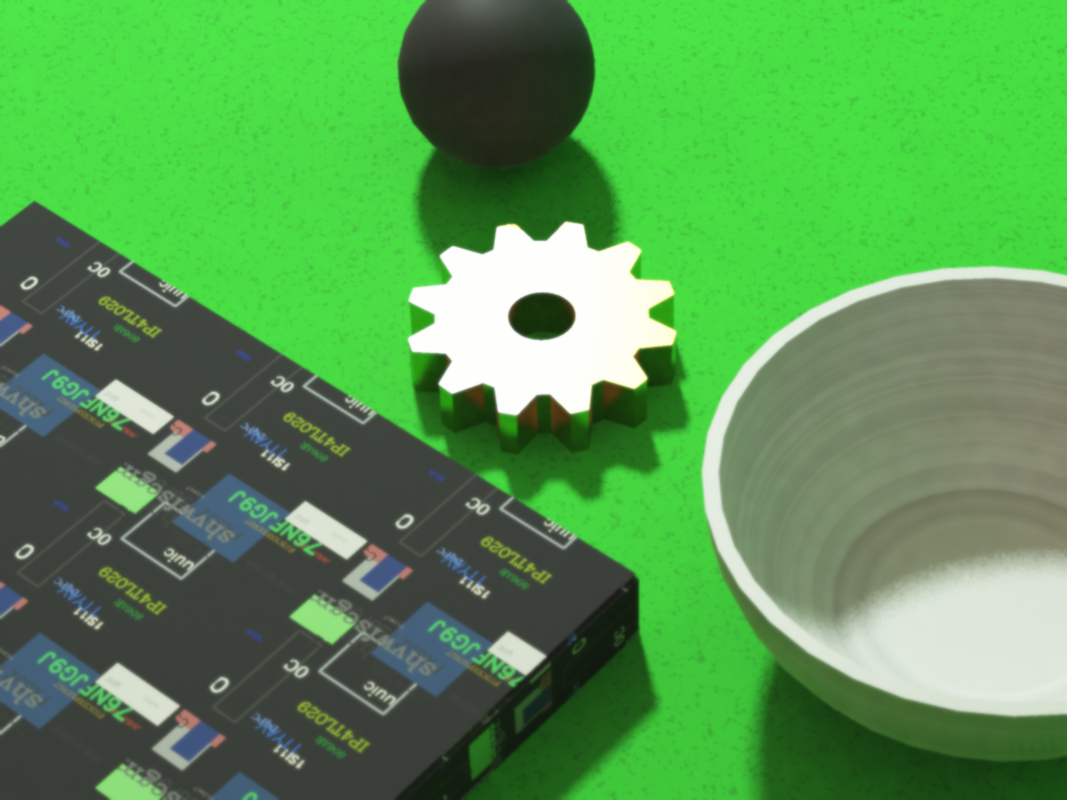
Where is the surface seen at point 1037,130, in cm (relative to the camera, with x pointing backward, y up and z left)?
(-79.5, 5.9, -11.1)

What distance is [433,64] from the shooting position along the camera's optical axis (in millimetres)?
764

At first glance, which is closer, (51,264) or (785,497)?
(785,497)

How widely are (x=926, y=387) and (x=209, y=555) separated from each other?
14.6 cm

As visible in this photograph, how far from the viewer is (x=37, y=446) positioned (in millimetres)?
715

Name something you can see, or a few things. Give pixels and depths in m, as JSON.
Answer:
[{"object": "ball", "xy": [496, 77], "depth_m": 0.760}]

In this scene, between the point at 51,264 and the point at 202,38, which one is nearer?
the point at 51,264

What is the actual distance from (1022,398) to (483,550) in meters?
0.113

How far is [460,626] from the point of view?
681mm

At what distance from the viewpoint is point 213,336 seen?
2.409 ft

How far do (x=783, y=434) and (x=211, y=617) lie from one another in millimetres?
117

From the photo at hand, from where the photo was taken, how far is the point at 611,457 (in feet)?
2.402

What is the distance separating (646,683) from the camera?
0.692 meters

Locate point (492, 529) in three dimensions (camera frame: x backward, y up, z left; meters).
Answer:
(-0.697, -0.025, 0.008)

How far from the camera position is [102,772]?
65.9 cm

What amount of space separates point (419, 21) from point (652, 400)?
0.099 metres

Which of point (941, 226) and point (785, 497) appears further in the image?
point (941, 226)

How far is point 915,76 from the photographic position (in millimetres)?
808
